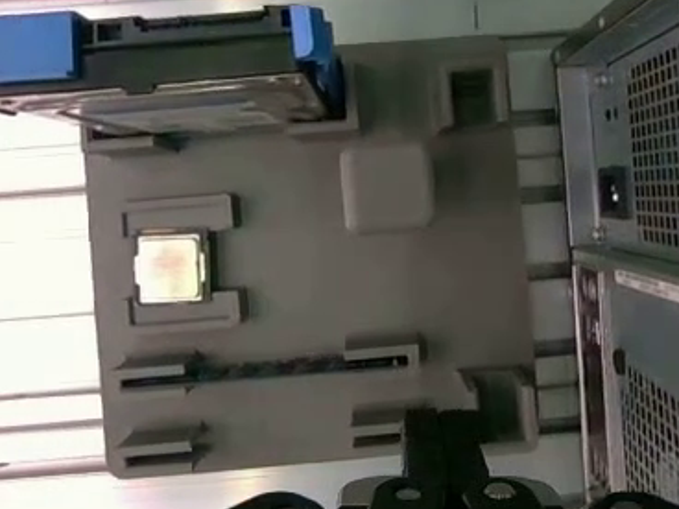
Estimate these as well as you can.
If a second camera were placed far out along the first camera's view direction, facing back at it, which object would it see as more distant, the small square chip at pixel column 172, row 268 or the disk at pixel column 141, row 76?
(a) the disk
(b) the small square chip
(a) the disk
Does `assert z(the disk at pixel column 141, row 76) <= z(the small square chip at pixel column 172, row 268)` pass, with z the distance along the camera's optical axis?
(a) yes
(b) no
(a) yes
